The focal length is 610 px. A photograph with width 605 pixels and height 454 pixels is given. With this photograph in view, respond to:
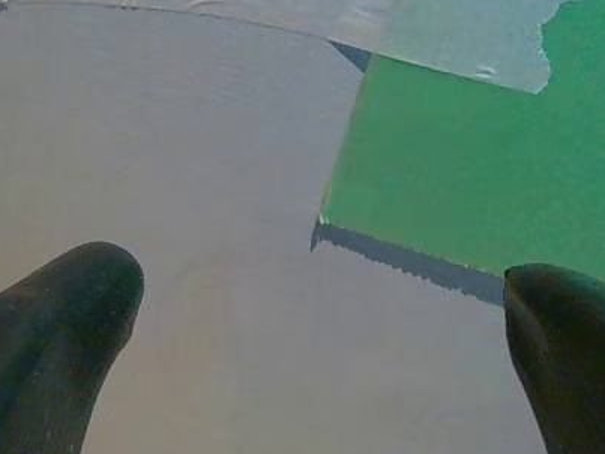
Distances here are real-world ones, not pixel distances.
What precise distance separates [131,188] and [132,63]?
0.244 ft

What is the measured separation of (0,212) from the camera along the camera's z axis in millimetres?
355

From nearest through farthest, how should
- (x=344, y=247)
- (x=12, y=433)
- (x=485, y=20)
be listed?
1. (x=12, y=433)
2. (x=485, y=20)
3. (x=344, y=247)

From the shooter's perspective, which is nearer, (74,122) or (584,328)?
(584,328)

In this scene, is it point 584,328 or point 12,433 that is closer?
point 12,433

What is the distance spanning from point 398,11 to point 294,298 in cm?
17.8

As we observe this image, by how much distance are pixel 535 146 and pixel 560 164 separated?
0.048 ft

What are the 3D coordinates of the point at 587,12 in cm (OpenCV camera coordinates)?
(10.9, -8.2, 23.6)

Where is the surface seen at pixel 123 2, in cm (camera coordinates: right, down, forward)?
(-8.0, -10.1, 26.5)

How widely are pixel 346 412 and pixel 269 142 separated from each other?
218 mm

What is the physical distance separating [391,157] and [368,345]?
0.139 metres

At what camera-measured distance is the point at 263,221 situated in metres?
0.329

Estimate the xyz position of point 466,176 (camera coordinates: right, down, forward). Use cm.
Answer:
(7.5, -2.3, 28.6)

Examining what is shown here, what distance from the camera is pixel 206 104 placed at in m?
0.292

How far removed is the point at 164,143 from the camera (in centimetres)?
30.8

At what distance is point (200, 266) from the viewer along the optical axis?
14.06 inches

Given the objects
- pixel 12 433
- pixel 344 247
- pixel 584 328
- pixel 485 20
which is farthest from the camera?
pixel 344 247

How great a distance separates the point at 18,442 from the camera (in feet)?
0.203

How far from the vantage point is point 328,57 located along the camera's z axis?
266 millimetres

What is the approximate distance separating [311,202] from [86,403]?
238mm

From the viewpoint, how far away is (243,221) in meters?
0.331

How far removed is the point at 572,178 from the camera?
27.7cm

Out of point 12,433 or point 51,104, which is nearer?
point 12,433
